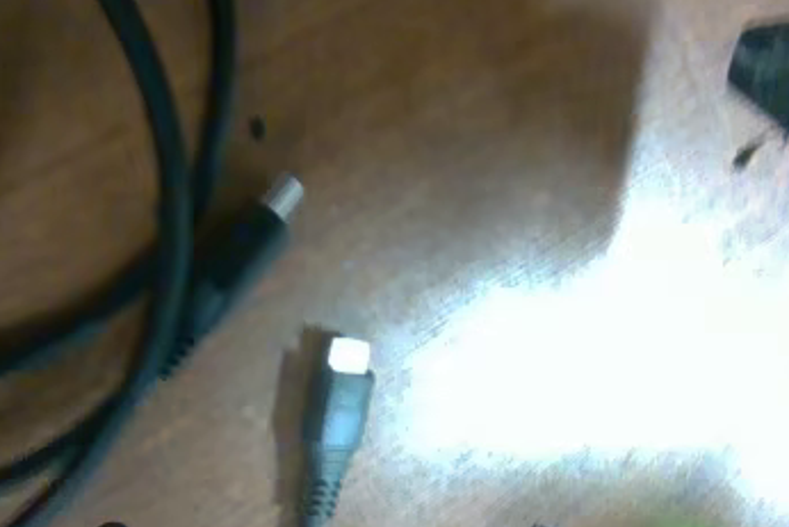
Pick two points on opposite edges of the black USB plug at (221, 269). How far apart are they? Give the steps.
Actual span: about 1.5 cm
Edge pixels: (199, 249), (246, 291)
Span in pixels = sqrt((246 - 199)^2 + (291 - 249)^2) = 63 px
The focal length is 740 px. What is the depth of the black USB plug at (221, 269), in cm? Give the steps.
Distance from the camera = focal length * actual span / span in pixels = 740 * 1.5 / 63 = 17.6 cm
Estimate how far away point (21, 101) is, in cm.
15.5
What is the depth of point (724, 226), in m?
0.241
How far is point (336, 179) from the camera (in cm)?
18.6
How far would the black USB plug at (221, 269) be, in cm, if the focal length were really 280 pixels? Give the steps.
Distance from the camera = focal length * actual span / span in pixels = 280 * 1.5 / 63 = 6.7 cm
